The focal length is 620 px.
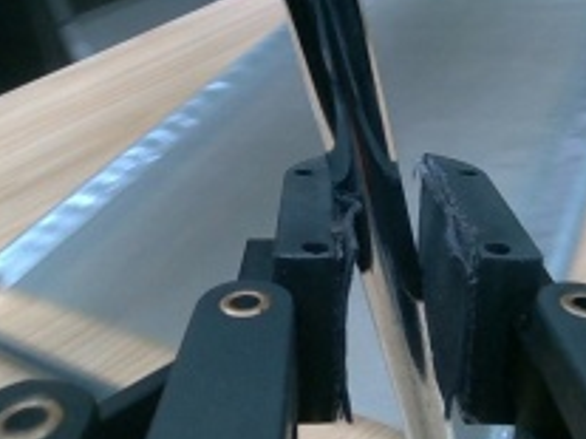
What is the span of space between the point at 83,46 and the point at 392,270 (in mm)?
1726

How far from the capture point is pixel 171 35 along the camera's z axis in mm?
567

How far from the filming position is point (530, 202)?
267mm

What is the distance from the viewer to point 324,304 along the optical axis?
0.079 metres

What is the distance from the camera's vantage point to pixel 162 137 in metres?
0.406

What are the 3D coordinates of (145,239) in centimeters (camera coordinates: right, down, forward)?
(-7.5, 1.0, 32.0)

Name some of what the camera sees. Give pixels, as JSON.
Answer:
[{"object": "chrome corner post", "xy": [343, 15]}]

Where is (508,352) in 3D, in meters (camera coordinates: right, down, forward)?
(0.028, 0.017, 0.079)

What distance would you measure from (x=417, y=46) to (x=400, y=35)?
2.7cm

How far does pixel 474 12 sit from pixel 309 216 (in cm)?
40.8

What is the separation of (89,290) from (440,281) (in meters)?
0.244

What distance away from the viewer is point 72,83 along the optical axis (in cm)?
53.0

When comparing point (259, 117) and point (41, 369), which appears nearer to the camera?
point (41, 369)

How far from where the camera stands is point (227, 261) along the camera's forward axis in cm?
28.9

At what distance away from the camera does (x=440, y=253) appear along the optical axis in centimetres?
8.8

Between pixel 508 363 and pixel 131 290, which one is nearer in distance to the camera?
pixel 508 363

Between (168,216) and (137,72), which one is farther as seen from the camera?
(137,72)

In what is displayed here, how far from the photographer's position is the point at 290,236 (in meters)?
0.082
